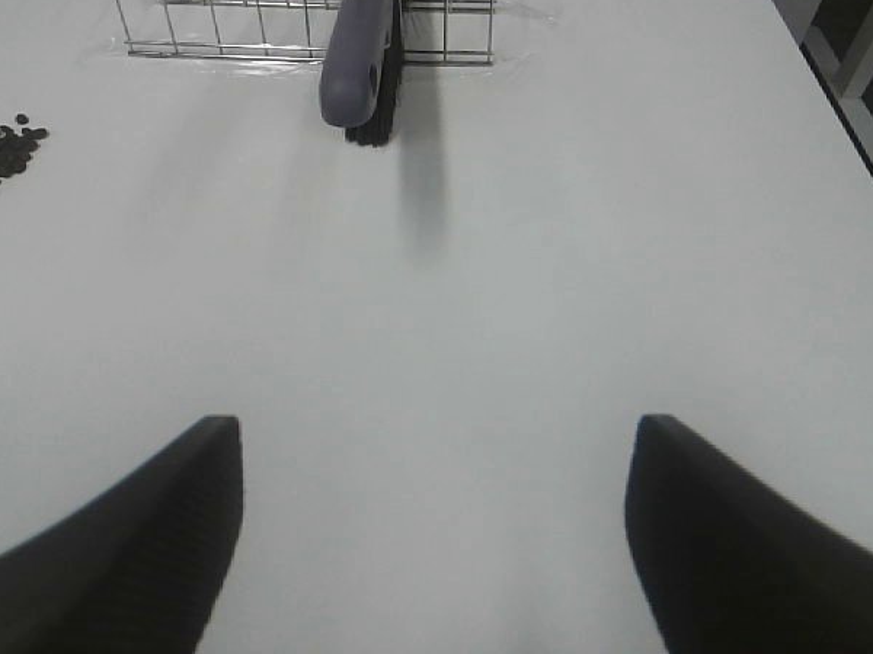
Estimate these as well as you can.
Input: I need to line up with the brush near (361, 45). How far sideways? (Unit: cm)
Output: Left by 3.3 centimetres.
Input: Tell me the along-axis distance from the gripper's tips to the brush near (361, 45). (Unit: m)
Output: ~0.298 metres.
